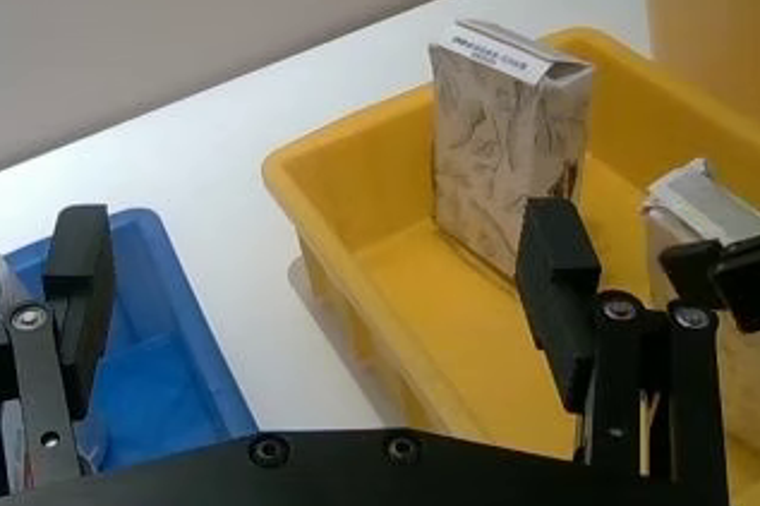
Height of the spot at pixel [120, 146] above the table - 0.000 m
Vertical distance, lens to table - 0.329 m
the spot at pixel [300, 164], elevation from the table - 0.072 m
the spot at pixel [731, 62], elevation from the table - 0.071 m
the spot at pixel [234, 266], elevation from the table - 0.000 m
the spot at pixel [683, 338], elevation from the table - 0.220 m
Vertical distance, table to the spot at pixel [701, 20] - 0.086 m
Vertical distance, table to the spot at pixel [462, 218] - 0.031 m
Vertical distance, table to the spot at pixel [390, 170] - 0.048 m
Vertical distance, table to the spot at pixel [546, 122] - 0.102 m
